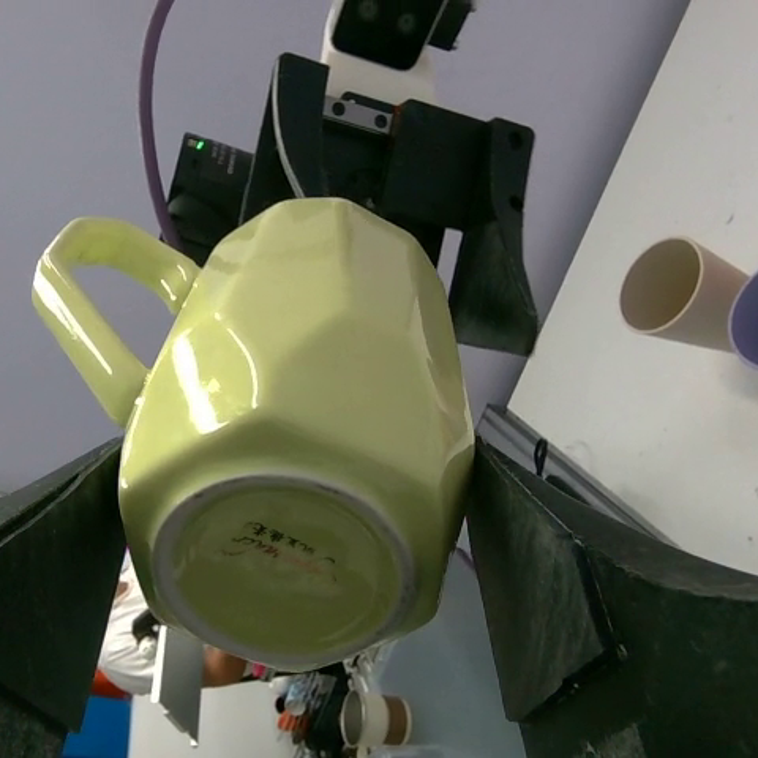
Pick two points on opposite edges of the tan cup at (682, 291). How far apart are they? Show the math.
Physical size ≈ 8.4 cm
Endpoints: (672, 340), (693, 241)
Apparent size = √((693 − 672)² + (340 − 241)²) = 101 px
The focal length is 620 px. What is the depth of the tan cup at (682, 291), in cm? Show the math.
Depth = focal length × physical size ÷ apparent size = 620 × 8.4 ÷ 101 = 51.6 cm
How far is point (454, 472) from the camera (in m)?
0.121
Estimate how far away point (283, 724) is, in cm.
266.1
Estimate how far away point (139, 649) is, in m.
1.464
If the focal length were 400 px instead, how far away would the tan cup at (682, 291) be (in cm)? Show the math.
Depth = focal length × physical size ÷ apparent size = 400 × 8.4 ÷ 101 = 33.3 cm
